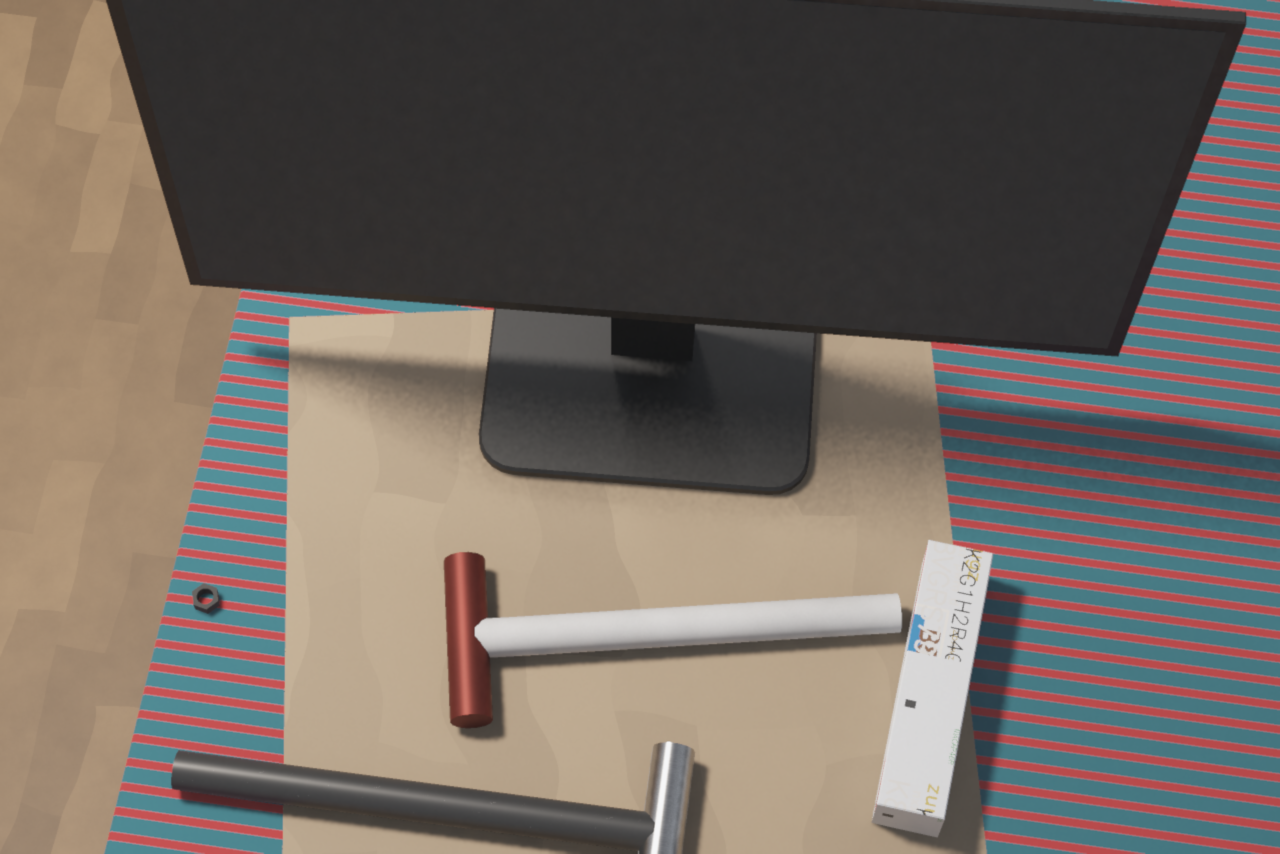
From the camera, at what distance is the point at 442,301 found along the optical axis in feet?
5.501

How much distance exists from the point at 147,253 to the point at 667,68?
1.550 metres

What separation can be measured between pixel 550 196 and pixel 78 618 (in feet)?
4.219

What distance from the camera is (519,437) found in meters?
1.718

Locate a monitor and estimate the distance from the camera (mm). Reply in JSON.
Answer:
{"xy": [682, 190], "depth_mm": 1527}

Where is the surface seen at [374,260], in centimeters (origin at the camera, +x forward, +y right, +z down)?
(163.4, -16.7, -10.5)

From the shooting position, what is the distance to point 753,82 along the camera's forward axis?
141.9 centimetres

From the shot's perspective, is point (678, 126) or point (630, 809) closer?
point (678, 126)

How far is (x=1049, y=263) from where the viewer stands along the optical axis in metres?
1.569

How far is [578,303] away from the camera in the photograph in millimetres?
1663

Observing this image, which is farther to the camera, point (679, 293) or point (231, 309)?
point (231, 309)

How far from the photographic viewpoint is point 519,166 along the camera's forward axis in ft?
4.981

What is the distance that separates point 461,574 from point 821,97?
41.8 centimetres

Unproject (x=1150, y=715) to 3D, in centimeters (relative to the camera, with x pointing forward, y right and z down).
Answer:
(164.9, 32.5, 18.3)

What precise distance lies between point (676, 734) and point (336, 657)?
223 millimetres

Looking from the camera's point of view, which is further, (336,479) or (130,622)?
(130,622)

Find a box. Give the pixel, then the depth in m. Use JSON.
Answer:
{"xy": [932, 689], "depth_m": 1.613}

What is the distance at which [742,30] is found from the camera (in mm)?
1376

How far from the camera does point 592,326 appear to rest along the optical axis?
1755mm
